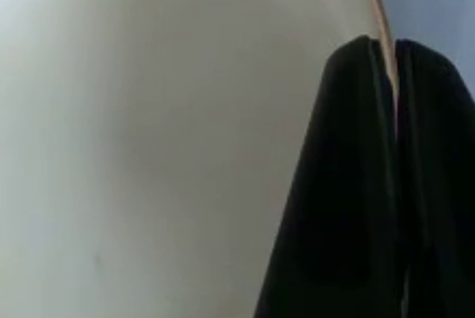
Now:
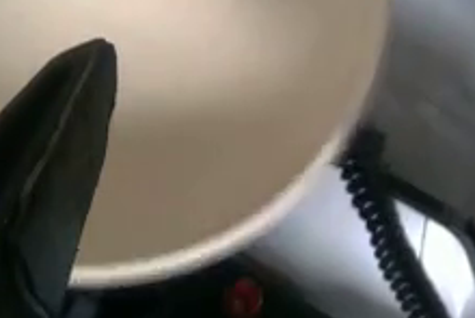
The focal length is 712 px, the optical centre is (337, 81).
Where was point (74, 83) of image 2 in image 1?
on the gripper
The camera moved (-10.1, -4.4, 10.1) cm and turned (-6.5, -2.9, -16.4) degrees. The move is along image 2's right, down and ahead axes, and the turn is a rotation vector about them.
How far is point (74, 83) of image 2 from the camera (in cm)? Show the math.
Same point in image 1: it moves with the camera, so can't triangulate
Estimated depth: about 10.7 cm
